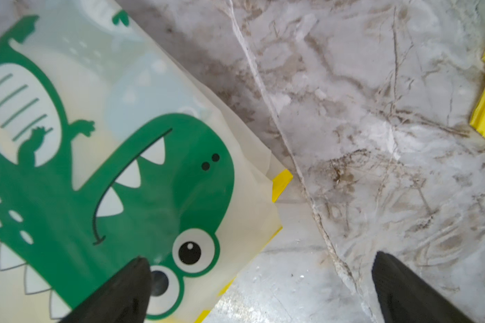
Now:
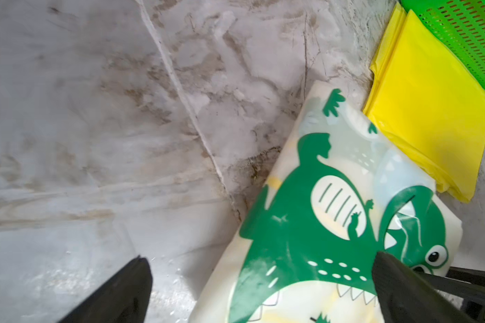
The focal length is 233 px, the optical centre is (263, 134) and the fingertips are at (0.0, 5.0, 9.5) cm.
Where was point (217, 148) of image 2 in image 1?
[297, 147]
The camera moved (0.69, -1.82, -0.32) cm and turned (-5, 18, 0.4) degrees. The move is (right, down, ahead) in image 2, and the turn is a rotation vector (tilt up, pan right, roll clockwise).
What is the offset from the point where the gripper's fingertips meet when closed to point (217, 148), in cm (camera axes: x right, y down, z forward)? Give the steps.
Same point in image 1: (297, 147)
Lens distortion: small
With the camera's turn undone = (297, 147) rotated by (5, -18, -0.4) degrees = (223, 127)
Disparity in y = 127 - 148 = -21 px
Pixels from centre = 127 - 134 = -7 px
Depth = (focal length · move down - pixels from centre · move ahead) / disparity = (233 · (-1.82) - (-7) · (-0.32)) / (-21) = (-424.06 - 2.24) / (-21) = -426.3 / (-21) = 20.3 cm
Right of the camera = (x - centre x) · depth / focal length = (217 - 263) · 20.3 / 233 = -4.0 cm
Down from the camera = (y - centre y) · depth / focal length = (148 - 134) · 20.3 / 233 = 1.2 cm
From the fingertips = (right, down, depth) - fingertips = (-4.0, 1.2, 20.3) - (0.0, 5.0, 9.5) = (-4.0, -3.8, 10.8) cm
Is that point where the fingertips would close? no
